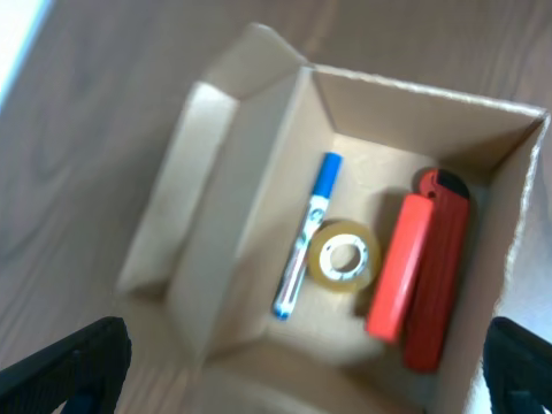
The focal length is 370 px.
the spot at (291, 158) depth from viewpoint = 25.4 centimeters
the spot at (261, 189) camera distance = 23.3 centimeters
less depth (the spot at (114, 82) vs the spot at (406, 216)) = the spot at (406, 216)
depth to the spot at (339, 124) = 30.1 centimeters
